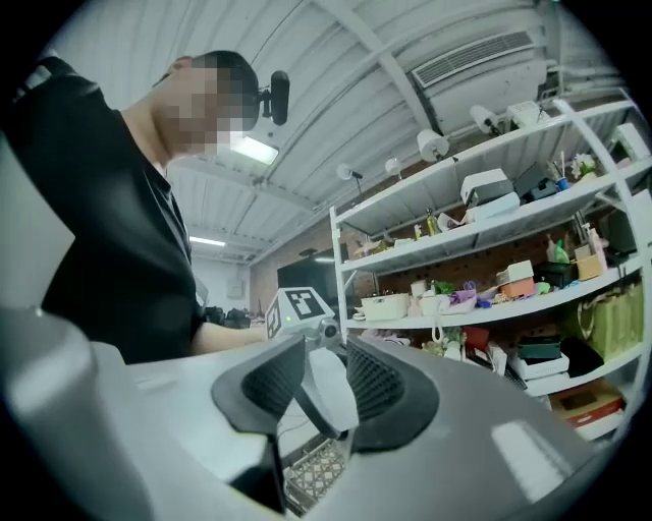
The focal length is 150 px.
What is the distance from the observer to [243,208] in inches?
97.56

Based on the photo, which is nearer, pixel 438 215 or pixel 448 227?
pixel 448 227

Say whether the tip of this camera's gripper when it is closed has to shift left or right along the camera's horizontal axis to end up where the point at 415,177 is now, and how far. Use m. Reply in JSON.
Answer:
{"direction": "right", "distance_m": 0.548}

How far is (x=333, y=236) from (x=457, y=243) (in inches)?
35.70

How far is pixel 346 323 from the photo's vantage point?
3.460 ft

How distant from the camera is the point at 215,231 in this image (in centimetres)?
303.4

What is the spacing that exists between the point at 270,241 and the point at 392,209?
3.496 m

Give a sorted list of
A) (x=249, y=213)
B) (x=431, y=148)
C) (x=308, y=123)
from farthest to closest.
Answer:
(x=249, y=213) → (x=308, y=123) → (x=431, y=148)

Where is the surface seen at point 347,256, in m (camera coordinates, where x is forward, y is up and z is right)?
(1.364, 0.036, 0.188)

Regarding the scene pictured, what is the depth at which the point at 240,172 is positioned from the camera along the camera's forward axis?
173.7 cm

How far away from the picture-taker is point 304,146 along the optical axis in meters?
1.521

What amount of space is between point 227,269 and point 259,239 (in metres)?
1.713

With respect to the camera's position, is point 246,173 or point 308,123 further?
point 246,173

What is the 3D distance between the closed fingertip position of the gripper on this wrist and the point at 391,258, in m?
0.917

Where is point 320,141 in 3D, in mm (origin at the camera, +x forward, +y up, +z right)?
(1488, 1346, -72)

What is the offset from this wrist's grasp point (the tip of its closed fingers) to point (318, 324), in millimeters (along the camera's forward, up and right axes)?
(101, -36, -5)

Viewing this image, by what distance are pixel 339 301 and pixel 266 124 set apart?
182.4 centimetres

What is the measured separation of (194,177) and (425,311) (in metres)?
2.922

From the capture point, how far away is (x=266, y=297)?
3624 millimetres

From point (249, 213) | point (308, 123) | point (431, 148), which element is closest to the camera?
point (431, 148)

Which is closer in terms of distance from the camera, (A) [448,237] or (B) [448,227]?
(A) [448,237]

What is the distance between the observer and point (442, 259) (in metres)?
1.126

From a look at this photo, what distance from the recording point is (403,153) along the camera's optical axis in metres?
1.378

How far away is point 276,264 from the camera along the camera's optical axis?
343.8cm

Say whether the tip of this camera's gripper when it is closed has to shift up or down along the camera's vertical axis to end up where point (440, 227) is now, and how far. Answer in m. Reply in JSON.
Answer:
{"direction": "up", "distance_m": 0.255}

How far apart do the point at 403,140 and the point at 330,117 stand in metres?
0.906

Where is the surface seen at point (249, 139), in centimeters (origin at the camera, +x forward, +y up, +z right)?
(103.8, 103.9, -66.5)
